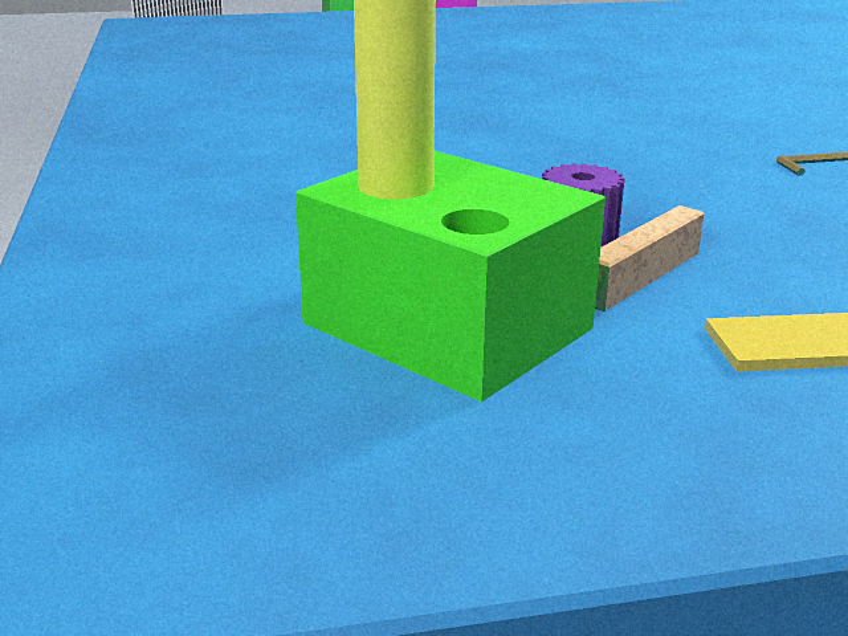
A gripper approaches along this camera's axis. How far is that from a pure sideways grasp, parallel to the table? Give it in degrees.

approx. 27 degrees

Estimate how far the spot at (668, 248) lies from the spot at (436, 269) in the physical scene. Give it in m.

approx. 0.096 m

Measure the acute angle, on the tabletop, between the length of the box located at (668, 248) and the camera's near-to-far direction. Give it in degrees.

approx. 41 degrees

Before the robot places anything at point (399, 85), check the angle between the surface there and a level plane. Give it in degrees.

approx. 90 degrees

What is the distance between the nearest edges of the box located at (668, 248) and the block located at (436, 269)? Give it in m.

approx. 0.010 m

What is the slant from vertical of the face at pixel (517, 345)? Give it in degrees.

approx. 0 degrees

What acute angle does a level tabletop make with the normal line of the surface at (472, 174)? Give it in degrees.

approx. 90 degrees

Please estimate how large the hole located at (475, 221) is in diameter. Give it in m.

approx. 0.016 m

